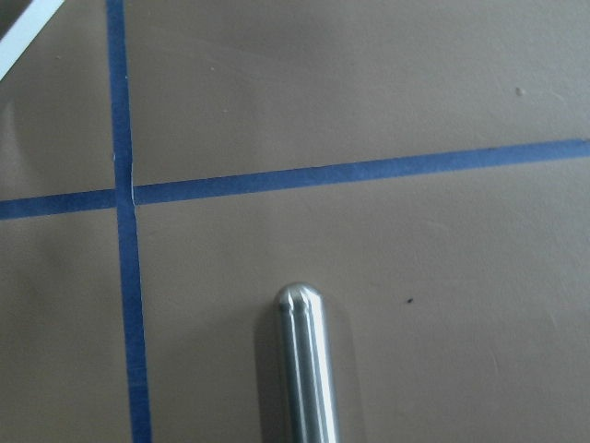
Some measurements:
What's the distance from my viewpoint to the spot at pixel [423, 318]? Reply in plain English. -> Maybe 20.7cm.
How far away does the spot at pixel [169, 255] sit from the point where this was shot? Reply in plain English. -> It's 21.3cm away.
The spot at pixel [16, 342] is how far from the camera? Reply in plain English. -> I'd estimate 21.0cm.
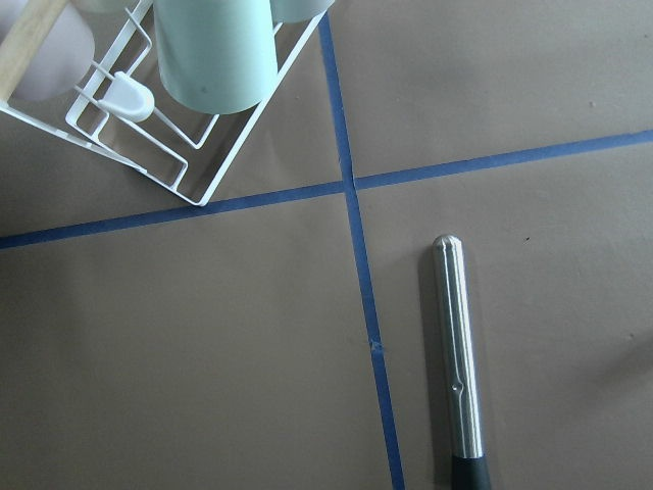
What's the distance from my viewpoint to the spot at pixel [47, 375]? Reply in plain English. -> Maybe 39.0cm.
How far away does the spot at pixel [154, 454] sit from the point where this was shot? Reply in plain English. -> It's 38.8cm away.
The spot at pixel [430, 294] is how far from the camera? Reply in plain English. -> I'd estimate 38.5cm.
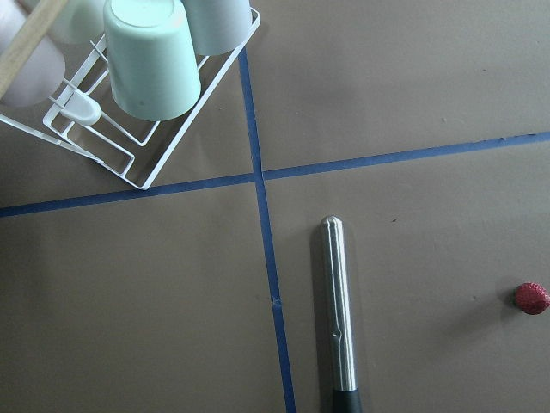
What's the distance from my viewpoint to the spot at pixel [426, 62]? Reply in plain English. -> Maybe 43.2cm.
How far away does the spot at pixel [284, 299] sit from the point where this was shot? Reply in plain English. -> It's 41.7cm away.
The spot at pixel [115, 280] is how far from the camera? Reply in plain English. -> I'd estimate 41.9cm.
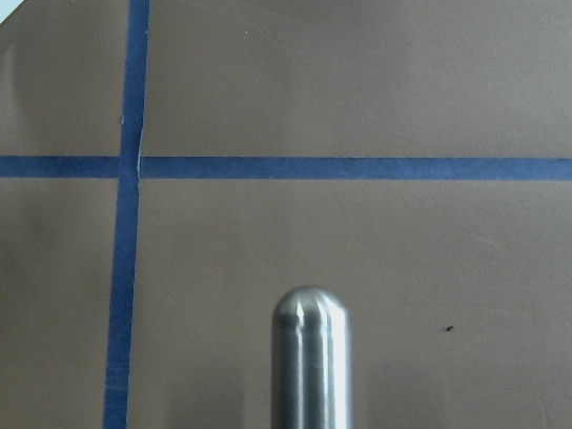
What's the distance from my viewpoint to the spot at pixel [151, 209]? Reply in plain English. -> Maybe 20.9cm.
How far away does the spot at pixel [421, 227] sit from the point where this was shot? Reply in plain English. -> It's 20.7cm away.
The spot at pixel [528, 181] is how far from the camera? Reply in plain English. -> I'd estimate 20.8cm.
